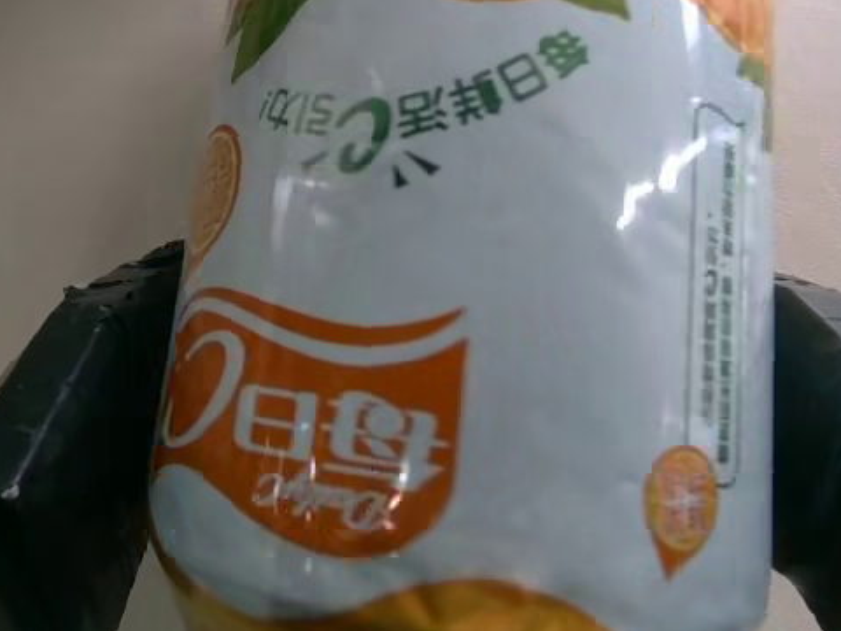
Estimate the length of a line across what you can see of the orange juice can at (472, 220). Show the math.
Actual size ≈ 5.5 cm
Edges: (191, 220), (770, 220)
Size in pixels = 770 - 191 = 579 px
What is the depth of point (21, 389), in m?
0.062
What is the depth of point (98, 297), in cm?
7.3
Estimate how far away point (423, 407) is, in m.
0.055
